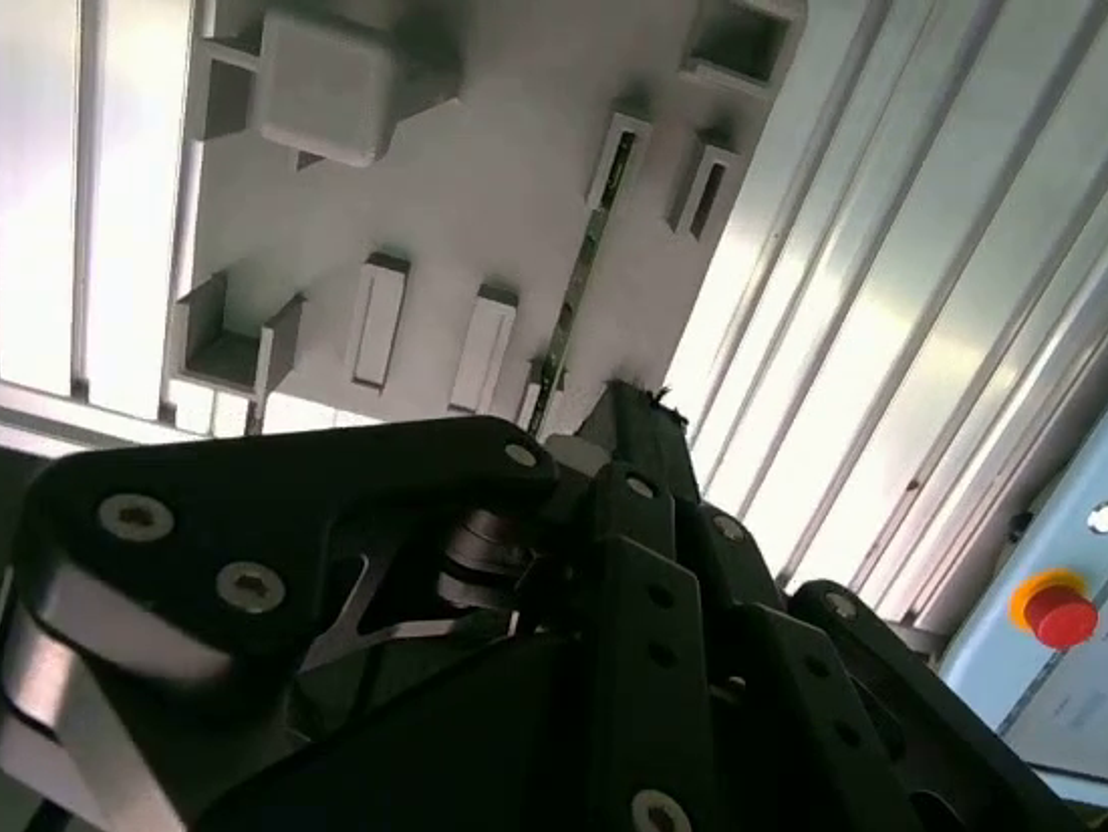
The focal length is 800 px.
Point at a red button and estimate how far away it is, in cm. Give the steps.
Location: (1060, 615)
Edges: (1036, 593), (1084, 641)
Apparent size = √((1084 - 1036)² + (641 - 593)²) = 68 px
Physical size ≈ 3.1 cm
Distance = focal length × physical size / apparent size = 800 × 3.1 / 68 = 36.5 cm
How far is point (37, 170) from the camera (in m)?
0.319
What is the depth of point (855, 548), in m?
0.417
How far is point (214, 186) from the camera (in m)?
0.315
